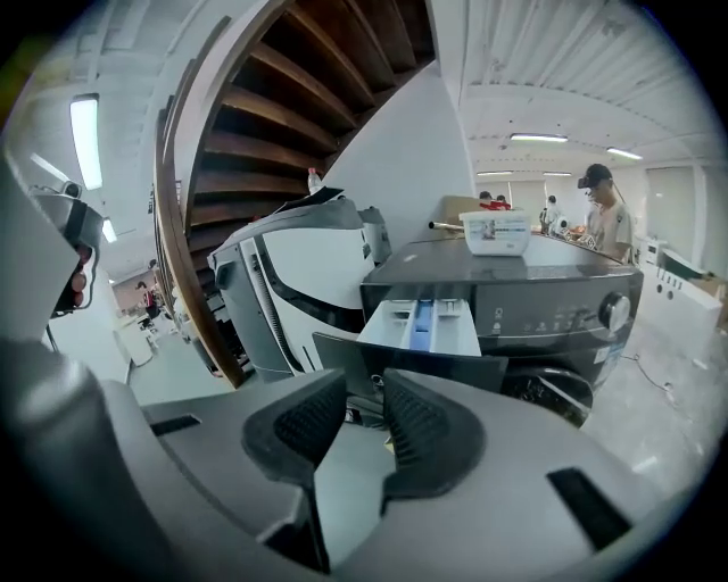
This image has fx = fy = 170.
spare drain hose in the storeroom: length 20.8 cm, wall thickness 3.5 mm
**Question:** Not the pixel distance, the real one: how far is the drawer located at (421, 323) from pixel (421, 307)?
**Answer:** 1.4 inches

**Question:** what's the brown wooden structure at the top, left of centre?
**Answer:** a curved staircase

**Question:** How far from the camera would you say the drawer located at (421, 323) is?
**Answer:** 10.4 inches

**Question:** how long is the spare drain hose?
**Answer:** The spare drain hose is 20.8 cm long.

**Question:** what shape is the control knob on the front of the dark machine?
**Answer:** round

**Question:** What's the difference between how far pixel (383, 158) is and how far pixel (491, 289) is from the camera?
**Answer:** 44.6 inches

**Question:** Give the depth of pixel (421, 307) relative to the camera.
**Answer:** 11.4 inches

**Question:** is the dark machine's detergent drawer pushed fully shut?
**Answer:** No, it's pulled open.

